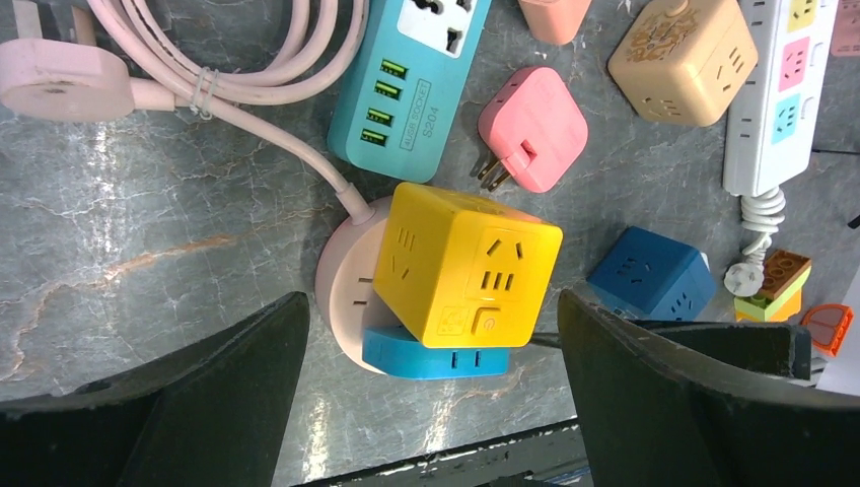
How much more forward travel do the fingers need to be level with the yellow cube plug at (467, 263) (mm)? No need to be exact. Just the number. 25
How much more forward travel do the fingers need to be level with the tan cube at (685, 56) (mm)? No need to be exact. Just the number. 151
How much more forward travel do the fingers need to be level with the teal power strip (mm)? No need to be exact. Just the number. 102
How much more forward travel do the fingers need to be level with the round pink socket (mm)? No need to be exact. Just the number. 41
How much more forward travel do the fingers need to be level with the dark blue cube at (649, 273) (mm)? No need to be exact. Just the number. 102
If the jaws kept going straight ahead, would they pass within 30 mm of the blue plug at (436, 360)? (Y/N) N
Do we move right or left to line up with the round pink socket? left
